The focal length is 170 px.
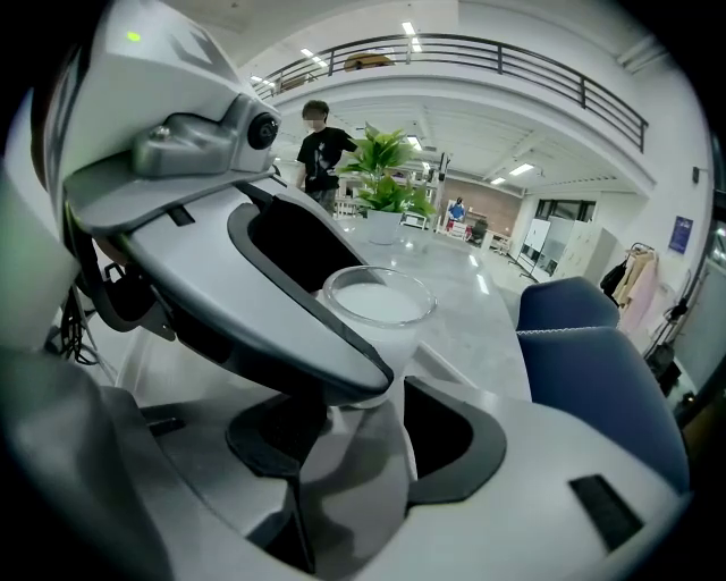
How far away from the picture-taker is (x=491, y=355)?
0.571 ft

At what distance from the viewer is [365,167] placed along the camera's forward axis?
1.202 ft

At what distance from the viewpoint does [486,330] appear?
0.213 m

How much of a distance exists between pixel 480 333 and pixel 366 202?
42.5 cm

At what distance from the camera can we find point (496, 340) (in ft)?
0.649

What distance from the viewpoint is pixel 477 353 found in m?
0.176

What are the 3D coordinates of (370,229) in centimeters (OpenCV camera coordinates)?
(1.8, -19.2, 49.9)

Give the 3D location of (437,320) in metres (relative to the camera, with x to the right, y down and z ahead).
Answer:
(0.099, 0.037, 0.222)

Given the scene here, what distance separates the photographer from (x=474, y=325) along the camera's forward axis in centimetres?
22.3

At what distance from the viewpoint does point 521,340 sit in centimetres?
21.9

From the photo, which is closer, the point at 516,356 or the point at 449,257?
the point at 516,356

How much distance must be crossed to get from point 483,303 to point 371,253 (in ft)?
0.916

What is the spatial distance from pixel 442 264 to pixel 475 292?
13.3cm

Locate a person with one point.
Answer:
(324,142)

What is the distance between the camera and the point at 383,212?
0.443m

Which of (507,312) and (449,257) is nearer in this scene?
(507,312)

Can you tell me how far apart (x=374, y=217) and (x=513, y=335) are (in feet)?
1.379

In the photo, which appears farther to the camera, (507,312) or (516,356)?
(507,312)
